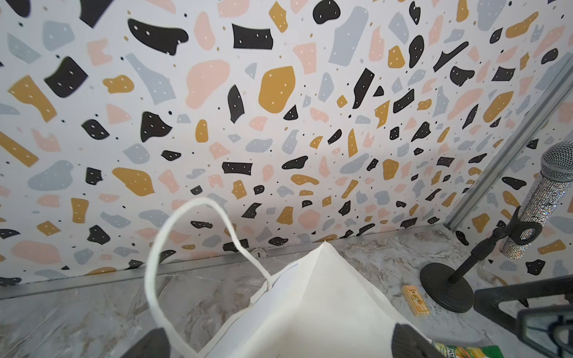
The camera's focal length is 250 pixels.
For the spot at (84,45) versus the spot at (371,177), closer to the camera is the spot at (84,45).
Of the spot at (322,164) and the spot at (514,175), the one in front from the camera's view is the spot at (322,164).
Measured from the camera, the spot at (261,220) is 521 millimetres away.
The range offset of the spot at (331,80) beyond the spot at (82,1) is 139 millimetres.
